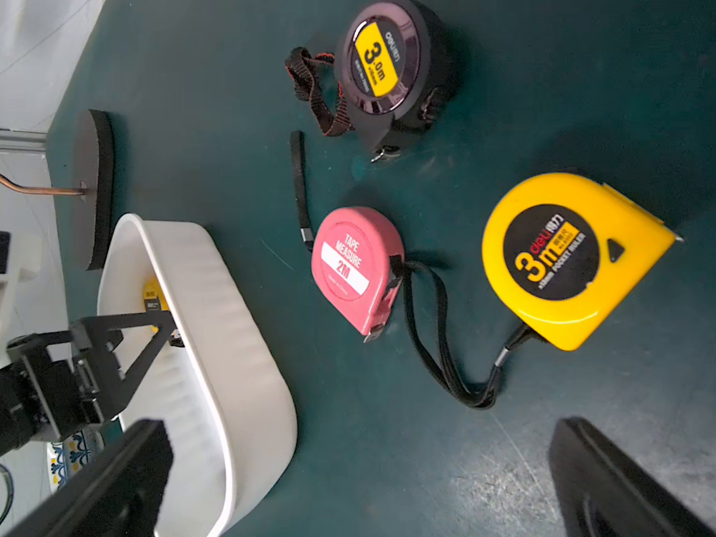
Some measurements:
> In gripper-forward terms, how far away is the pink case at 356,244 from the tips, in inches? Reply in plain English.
Along the gripper's pointing direction, the pink case at 356,244 lies ahead of the fingertips by 5.5 in.
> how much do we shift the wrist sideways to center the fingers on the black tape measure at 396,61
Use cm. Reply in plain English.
To be in line with the black tape measure at 396,61, the fingertips should slide 2.2 cm right.
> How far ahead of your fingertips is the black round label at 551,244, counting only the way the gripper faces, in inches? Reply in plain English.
Depth-wise, along the approach, the black round label at 551,244 lies in front of the fingers by 2.8 in.
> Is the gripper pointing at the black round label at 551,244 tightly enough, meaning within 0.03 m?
No.
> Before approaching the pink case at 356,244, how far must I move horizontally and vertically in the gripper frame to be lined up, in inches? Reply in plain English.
In gripper coordinates, pointing the fingers straight at the pink case at 356,244 calls for a shift of 0.2 in right and 1.2 in down.
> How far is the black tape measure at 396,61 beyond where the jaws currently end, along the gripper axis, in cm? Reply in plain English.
The remaining forward travel before the fingers are even with the black tape measure at 396,61 is 14.2 cm.
